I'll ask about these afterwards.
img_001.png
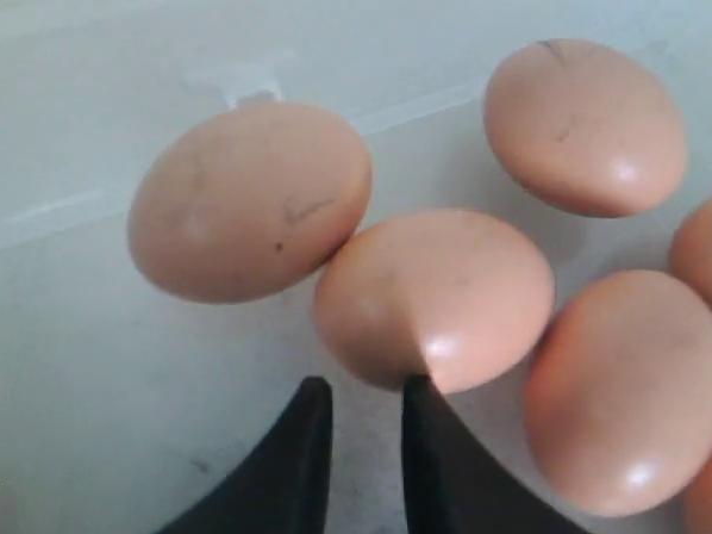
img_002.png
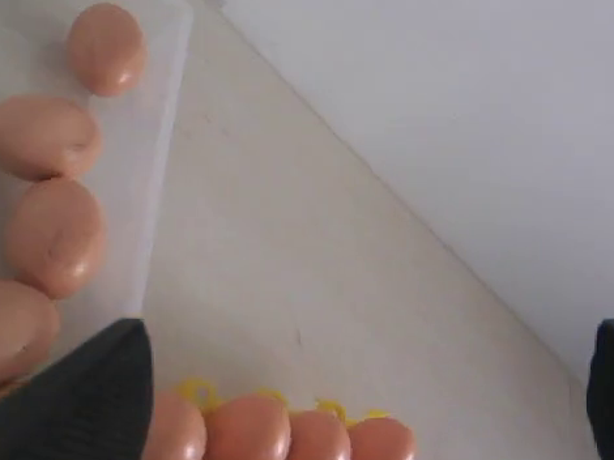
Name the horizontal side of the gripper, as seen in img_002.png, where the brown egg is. left
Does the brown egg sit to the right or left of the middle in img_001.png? right
